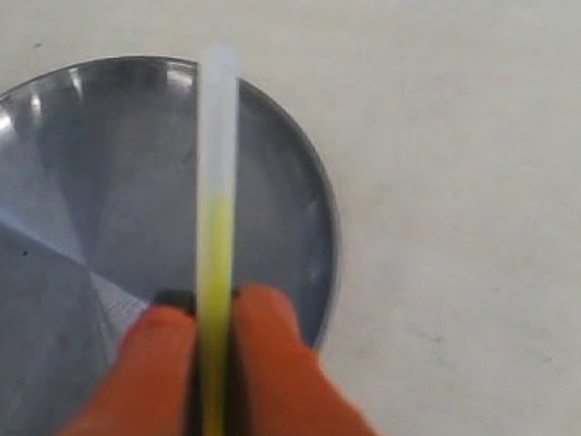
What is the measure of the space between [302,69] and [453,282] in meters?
0.15

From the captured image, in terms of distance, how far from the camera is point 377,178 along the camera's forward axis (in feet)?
1.28

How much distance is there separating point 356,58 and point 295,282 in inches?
5.48

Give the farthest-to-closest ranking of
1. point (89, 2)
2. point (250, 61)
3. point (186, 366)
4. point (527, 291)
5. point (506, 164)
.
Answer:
point (89, 2) → point (250, 61) → point (506, 164) → point (527, 291) → point (186, 366)

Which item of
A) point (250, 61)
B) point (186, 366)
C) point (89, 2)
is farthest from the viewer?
point (89, 2)

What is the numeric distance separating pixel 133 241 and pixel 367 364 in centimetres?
13.3

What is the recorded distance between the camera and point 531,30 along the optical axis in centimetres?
41.6

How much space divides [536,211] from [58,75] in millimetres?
270

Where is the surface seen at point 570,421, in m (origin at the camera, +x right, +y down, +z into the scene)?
(0.108, 0.078, 0.323)

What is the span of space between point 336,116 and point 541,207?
110mm

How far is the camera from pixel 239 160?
0.40 metres

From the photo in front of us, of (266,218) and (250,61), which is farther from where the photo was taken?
(250,61)

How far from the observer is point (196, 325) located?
103mm

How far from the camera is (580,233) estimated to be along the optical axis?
358mm

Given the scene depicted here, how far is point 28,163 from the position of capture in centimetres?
42.7

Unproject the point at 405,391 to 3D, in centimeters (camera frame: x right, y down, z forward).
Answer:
(4.7, 7.2, 33.8)

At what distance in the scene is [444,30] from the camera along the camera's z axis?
42.6cm

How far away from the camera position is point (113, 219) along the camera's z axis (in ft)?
1.32

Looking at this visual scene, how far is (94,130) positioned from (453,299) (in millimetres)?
215

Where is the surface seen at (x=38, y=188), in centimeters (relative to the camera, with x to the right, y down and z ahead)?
(-14.0, -1.6, 41.8)

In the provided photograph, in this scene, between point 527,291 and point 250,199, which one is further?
point 250,199

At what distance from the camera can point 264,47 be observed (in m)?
0.44

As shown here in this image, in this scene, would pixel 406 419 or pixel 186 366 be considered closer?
pixel 186 366
